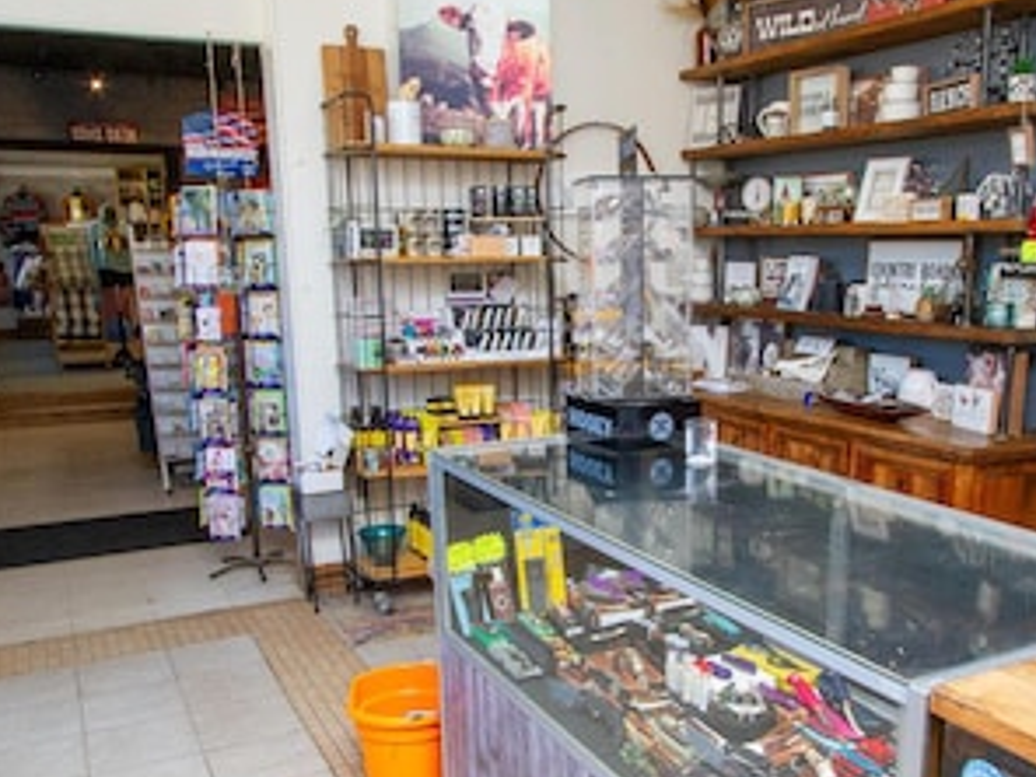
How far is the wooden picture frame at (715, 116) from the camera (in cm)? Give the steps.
Endpoints: (715, 84), (715, 146)
Real size ≈ 33.3 cm
Size in pixels = 146 - 84 = 62 px
Focal length ≈ 1010 px
Depth = focal length × real size / size in pixels = 1010 × 33.3 / 62 = 542.5 cm
